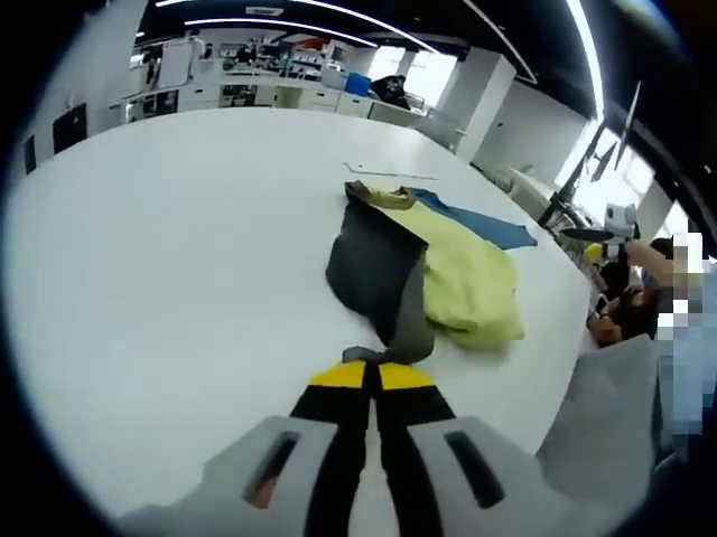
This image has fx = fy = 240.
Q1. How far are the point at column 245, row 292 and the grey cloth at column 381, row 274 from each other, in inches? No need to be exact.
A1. 5 in.

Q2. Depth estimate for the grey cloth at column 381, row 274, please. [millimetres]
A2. 245 mm.

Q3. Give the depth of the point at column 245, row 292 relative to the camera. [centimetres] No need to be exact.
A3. 21 cm.

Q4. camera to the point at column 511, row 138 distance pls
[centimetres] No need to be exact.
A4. 388 cm.

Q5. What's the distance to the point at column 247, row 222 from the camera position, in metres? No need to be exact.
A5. 0.27 m.

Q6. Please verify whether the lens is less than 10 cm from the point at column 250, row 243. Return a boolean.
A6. False

